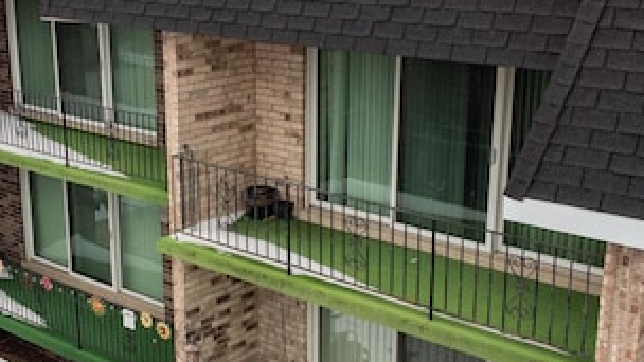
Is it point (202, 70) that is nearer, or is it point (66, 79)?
point (202, 70)

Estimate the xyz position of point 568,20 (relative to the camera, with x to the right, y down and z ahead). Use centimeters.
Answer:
(167, -109, 690)

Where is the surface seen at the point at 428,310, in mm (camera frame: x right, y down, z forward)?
(825, 1000, 7775)

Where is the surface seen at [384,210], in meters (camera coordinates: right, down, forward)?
(0.57, 0.27, 9.19)

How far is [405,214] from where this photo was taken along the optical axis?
357 inches

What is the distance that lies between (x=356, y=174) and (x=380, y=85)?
91 centimetres

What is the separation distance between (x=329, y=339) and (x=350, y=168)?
5.84ft

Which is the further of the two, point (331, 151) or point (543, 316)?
point (331, 151)

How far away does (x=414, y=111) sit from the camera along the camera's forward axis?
8.76 metres

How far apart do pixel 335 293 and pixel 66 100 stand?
587 cm

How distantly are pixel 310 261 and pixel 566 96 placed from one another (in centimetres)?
343

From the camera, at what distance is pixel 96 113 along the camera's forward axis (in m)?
12.3

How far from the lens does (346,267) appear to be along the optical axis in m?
8.68

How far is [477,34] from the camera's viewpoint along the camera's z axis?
7.24 metres

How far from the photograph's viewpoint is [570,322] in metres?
7.58

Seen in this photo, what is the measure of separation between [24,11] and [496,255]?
7446 millimetres

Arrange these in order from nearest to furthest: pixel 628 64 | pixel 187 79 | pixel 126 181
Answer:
1. pixel 628 64
2. pixel 187 79
3. pixel 126 181

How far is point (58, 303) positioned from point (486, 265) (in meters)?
6.44

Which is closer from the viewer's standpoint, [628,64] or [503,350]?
[628,64]

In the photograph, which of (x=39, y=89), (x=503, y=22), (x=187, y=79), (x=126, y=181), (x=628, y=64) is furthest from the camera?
(x=39, y=89)

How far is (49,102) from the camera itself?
12913 mm

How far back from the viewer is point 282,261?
8818 mm

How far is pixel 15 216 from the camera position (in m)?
14.0
